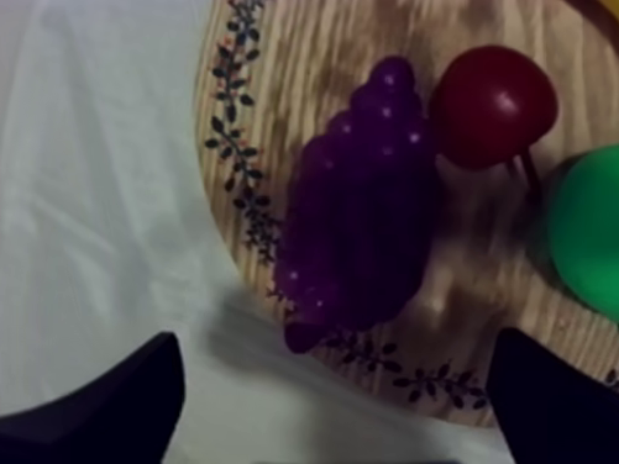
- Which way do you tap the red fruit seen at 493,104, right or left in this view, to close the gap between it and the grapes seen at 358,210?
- left
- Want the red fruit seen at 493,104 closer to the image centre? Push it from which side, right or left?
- right
